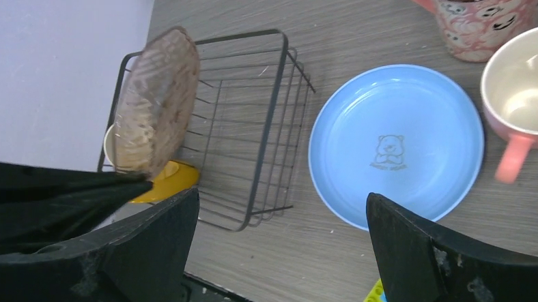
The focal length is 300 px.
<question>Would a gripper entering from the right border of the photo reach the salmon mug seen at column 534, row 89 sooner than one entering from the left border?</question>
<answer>yes</answer>
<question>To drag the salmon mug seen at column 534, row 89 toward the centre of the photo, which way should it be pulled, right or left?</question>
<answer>left</answer>
